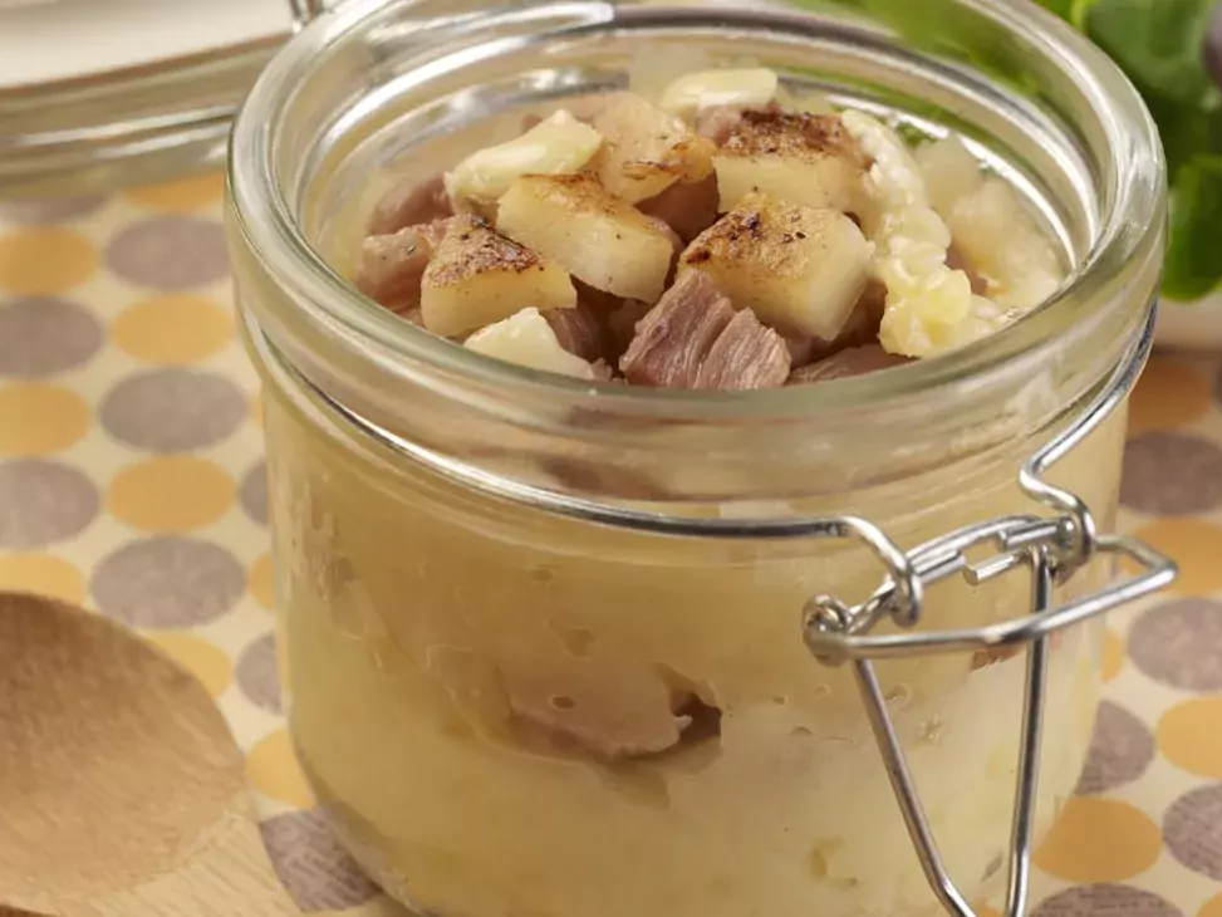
How far back from the lens is the chunk of meat located at x=705, y=343, in metres? Roughly is fine.
0.30 metres or so.
